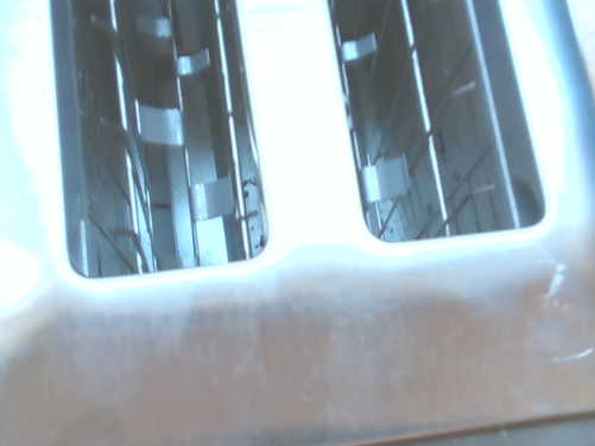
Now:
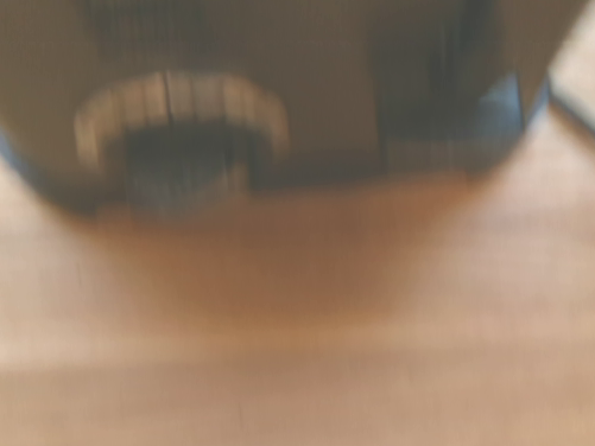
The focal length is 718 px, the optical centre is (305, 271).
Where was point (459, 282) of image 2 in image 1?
out of view
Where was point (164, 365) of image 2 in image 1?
out of view
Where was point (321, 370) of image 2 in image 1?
out of view
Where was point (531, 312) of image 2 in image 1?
out of view
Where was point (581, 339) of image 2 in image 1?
out of view
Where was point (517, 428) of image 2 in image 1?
out of view
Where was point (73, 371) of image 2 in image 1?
out of view
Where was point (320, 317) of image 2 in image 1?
out of view
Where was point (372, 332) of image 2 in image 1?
out of view
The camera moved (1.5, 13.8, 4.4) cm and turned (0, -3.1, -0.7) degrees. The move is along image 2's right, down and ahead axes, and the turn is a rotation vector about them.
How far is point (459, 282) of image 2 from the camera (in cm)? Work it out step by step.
Same point in image 1: out of view, so can't triangulate
Depth by eye ≈ 25.4 cm
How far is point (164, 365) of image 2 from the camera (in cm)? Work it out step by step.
Same point in image 1: out of view, so can't triangulate
Depth by eye ≈ 23.7 cm
